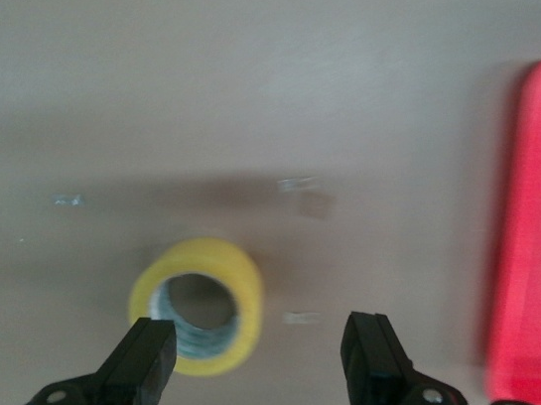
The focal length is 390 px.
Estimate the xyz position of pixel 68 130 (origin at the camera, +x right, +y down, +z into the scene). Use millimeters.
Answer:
(-177, -63, 343)

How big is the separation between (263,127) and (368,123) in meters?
0.092

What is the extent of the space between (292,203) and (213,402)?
0.726 ft

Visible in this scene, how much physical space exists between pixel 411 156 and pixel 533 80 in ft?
0.358

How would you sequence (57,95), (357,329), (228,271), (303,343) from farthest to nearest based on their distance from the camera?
(303,343)
(57,95)
(228,271)
(357,329)

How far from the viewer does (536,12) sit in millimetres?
308

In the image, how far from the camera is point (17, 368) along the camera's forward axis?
1.283ft

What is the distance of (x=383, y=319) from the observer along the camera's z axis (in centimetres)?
15.7

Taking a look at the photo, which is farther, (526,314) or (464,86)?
(526,314)

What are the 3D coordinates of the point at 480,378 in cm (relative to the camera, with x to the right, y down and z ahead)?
(21.2, 17.7, 37.4)

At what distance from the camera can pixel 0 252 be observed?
1.206ft

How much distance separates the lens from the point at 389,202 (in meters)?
0.344

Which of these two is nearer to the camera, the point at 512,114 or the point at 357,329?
the point at 357,329

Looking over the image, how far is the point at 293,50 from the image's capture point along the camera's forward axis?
322 millimetres

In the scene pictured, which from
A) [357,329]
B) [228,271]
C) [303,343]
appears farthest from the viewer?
[303,343]

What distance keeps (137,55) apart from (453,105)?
0.274 m

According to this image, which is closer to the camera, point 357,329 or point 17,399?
point 357,329

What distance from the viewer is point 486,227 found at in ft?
1.131

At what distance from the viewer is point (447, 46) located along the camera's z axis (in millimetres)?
316

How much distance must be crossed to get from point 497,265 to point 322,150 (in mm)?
199

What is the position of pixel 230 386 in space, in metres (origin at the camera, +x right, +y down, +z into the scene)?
(-0.040, 0.186, 0.388)

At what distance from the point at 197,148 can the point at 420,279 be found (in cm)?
24.0

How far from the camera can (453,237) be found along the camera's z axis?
0.348 metres
